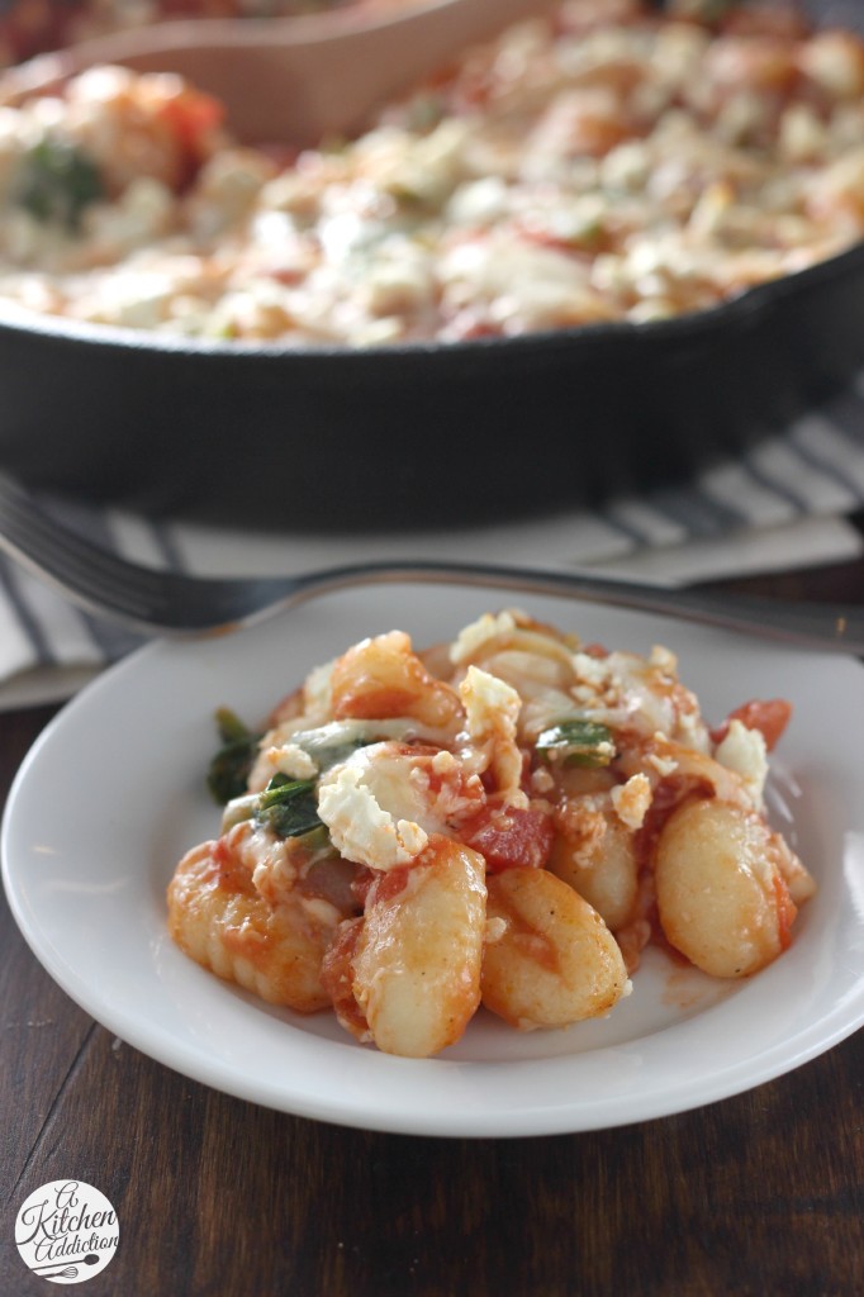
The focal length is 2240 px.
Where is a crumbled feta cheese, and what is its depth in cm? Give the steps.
Location: (365, 822)
Opposite edges: (322, 779), (409, 863)
Size in pixels = sqrt((409 - 322)^2 + (863 - 779)^2) = 121 px
Real size: about 1.8 cm
Depth = focal length * real size / size in pixels = 2240 * 1.8 / 121 = 33.3 cm
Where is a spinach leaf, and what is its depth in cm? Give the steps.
Location: (231, 758)
Opposite edges: (223, 804), (236, 716)
Size in pixels = sqrt((236 - 223)^2 + (804 - 716)^2) = 89 px
Real size: about 1.6 cm
Depth = focal length * real size / size in pixels = 2240 * 1.6 / 89 = 40.3 cm
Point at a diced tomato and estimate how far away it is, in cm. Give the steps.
Location: (509, 836)
Opposite edges: (460, 832), (552, 841)
Size in pixels = sqrt((552 - 460)^2 + (841 - 832)^2) = 92 px
Real size: about 1.5 cm
Depth = focal length * real size / size in pixels = 2240 * 1.5 / 92 = 36.5 cm
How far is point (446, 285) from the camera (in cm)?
52.0
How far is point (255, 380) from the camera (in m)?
0.45
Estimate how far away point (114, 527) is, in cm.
52.3
